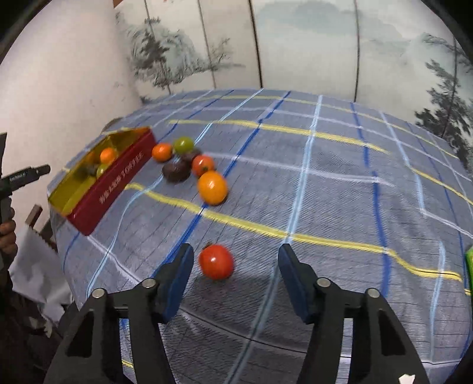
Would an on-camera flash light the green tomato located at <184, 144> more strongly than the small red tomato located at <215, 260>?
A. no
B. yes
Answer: A
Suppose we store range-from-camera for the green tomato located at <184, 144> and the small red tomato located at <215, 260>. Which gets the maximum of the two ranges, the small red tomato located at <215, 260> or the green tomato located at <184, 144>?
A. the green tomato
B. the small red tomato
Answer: A
